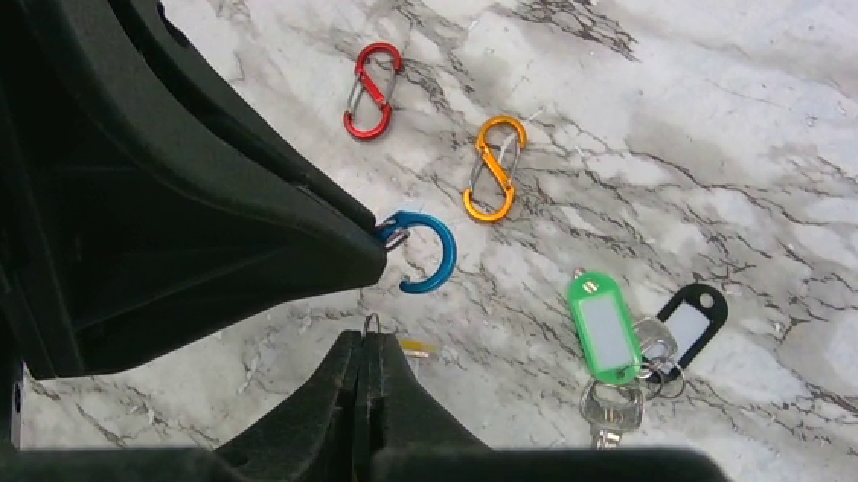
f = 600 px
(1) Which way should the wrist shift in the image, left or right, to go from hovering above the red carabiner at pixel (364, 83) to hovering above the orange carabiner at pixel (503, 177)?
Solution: Right.
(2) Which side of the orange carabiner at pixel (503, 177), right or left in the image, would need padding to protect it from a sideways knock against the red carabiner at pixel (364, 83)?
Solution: Left.
